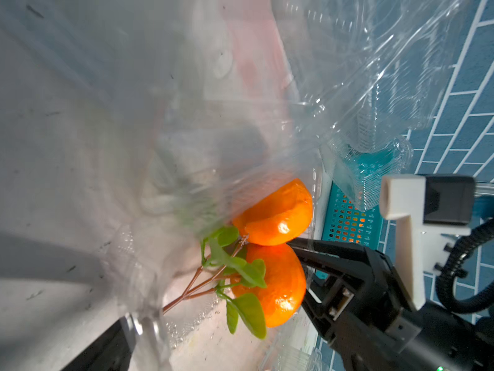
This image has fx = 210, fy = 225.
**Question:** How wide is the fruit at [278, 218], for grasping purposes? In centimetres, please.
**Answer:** 3.3 centimetres.

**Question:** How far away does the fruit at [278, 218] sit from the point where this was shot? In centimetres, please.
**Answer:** 14.0 centimetres.

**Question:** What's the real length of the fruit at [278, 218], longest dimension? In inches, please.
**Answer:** 2.1 inches.

